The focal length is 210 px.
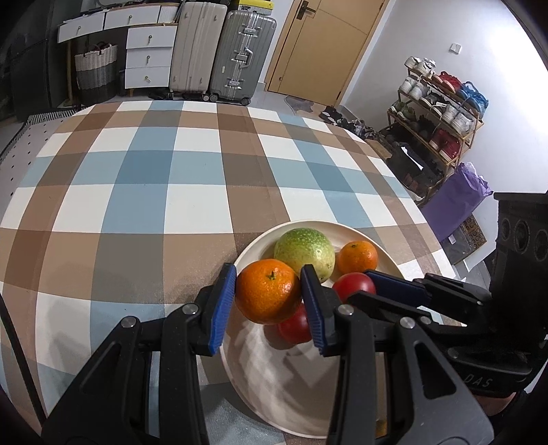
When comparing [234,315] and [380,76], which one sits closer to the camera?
[234,315]

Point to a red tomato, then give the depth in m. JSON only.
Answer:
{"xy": [294, 326], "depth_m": 0.129}

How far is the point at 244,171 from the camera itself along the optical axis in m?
0.26

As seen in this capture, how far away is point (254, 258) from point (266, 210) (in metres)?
0.08

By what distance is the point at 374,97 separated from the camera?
1784 mm

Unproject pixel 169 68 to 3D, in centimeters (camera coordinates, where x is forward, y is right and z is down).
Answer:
(109.1, -68.8, -102.0)

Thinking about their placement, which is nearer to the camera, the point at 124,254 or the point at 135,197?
the point at 124,254

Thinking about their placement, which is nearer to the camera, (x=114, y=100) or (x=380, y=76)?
(x=114, y=100)

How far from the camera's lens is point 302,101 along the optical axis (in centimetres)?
205.1

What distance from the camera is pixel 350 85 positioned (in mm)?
2020

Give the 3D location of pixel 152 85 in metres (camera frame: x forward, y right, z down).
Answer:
(1.142, -0.830, -0.936)

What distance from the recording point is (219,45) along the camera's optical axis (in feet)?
3.51

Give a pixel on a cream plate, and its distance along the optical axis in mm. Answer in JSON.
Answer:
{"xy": [274, 376], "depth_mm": 121}

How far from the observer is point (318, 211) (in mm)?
256

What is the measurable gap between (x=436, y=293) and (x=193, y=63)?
162.1 cm

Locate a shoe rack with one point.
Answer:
(441, 116)

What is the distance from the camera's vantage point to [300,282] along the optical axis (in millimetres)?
122

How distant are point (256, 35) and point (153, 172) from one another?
4.682 ft

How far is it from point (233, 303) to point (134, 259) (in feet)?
0.30

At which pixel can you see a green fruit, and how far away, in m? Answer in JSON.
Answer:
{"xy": [304, 248], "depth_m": 0.150}

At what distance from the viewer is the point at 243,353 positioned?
124 mm
